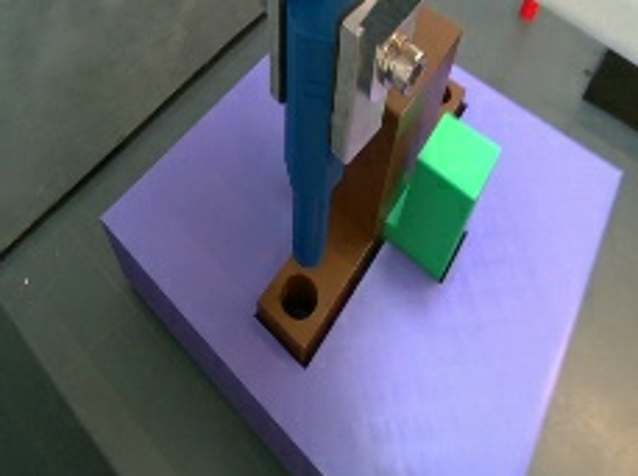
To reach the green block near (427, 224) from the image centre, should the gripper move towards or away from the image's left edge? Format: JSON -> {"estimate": "away from"}
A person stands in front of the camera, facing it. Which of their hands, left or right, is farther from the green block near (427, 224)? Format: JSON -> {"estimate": "right"}
